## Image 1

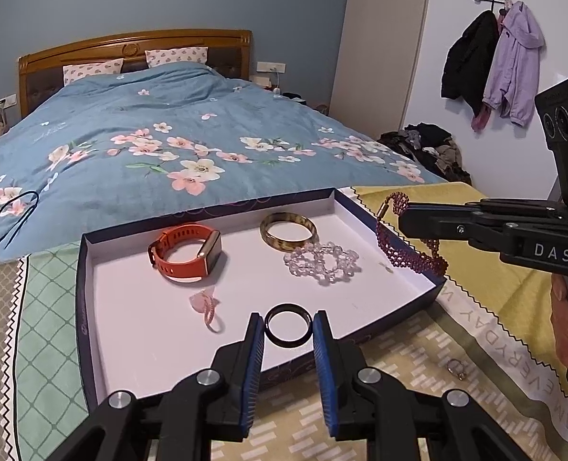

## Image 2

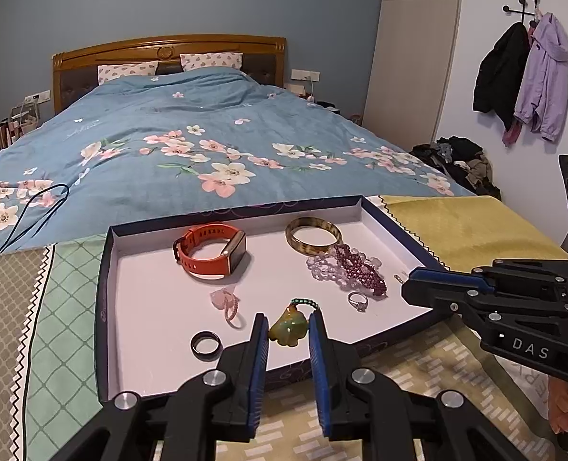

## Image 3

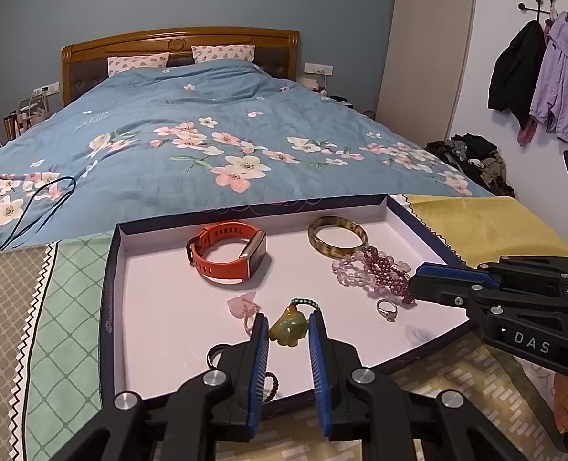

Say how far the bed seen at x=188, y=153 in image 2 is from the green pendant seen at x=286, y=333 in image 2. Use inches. 23.9
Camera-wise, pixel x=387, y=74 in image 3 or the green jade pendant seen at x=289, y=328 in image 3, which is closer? green jade pendant seen at x=289, y=328 in image 3
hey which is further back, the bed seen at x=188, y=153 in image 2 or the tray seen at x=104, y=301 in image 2 bed
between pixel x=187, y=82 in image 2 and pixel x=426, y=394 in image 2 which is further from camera pixel x=187, y=82 in image 2
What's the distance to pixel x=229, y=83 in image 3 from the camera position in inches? 60.7
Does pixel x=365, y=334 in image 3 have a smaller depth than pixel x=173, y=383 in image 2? no
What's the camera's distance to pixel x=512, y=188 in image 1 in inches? 50.2
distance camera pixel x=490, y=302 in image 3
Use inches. 5.0
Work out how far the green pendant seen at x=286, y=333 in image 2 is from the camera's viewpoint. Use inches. 4.7
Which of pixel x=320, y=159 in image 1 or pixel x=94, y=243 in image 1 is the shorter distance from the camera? pixel x=94, y=243 in image 1
